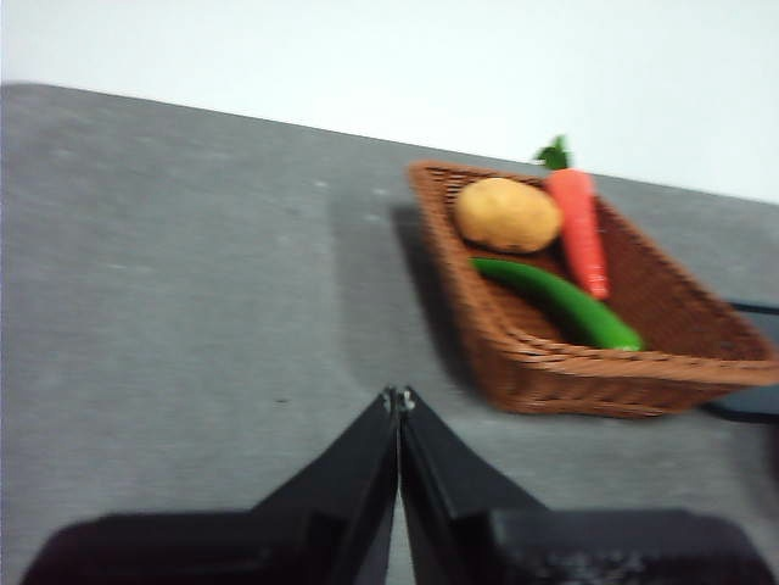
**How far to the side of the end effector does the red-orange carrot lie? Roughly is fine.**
right by 15cm

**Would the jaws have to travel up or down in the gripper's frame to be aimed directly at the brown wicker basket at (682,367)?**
down

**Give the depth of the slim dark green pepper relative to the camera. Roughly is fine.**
39cm

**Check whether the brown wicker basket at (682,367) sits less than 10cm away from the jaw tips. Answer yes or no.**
no

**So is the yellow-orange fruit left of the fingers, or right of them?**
right

